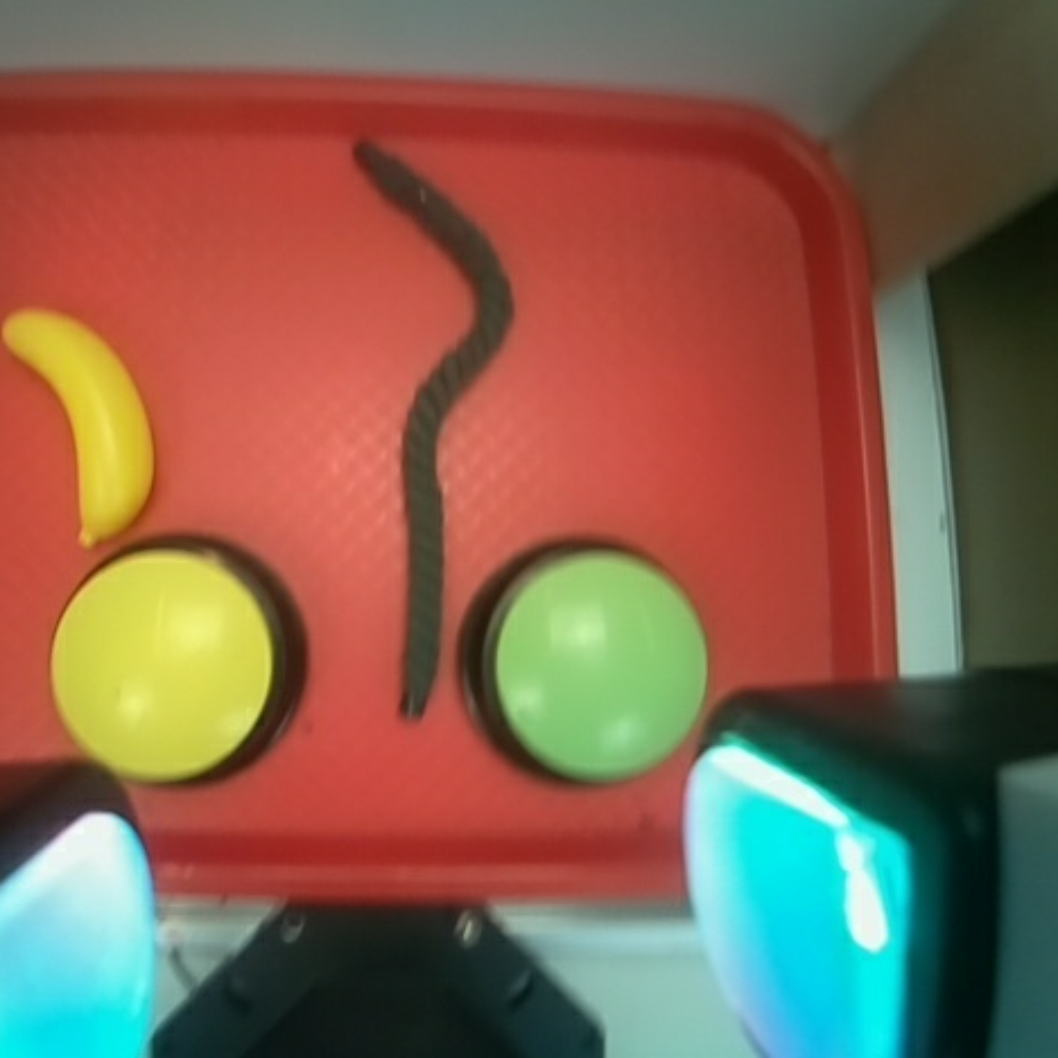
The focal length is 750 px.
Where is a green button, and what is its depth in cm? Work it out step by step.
Pixel: (600, 665)
Edge pixels: (593, 550), (605, 780)
Apparent size = √((605 − 593)² + (780 − 550)²) = 230 px
Physical size ≈ 7.5 cm
Distance = focal length × physical size / apparent size = 750 × 7.5 / 230 = 24.5 cm
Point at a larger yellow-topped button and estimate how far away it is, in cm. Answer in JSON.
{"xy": [163, 665], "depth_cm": 23.2}
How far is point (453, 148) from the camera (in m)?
0.292
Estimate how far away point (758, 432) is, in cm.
28.9
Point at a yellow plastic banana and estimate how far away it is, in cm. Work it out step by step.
Pixel: (100, 421)
Edge pixels: (50, 311), (131, 524)
Apparent size = √((131 − 50)² + (524 − 311)²) = 228 px
Physical size ≈ 8.2 cm
Distance = focal length × physical size / apparent size = 750 × 8.2 / 228 = 27.0 cm
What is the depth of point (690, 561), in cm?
28.1
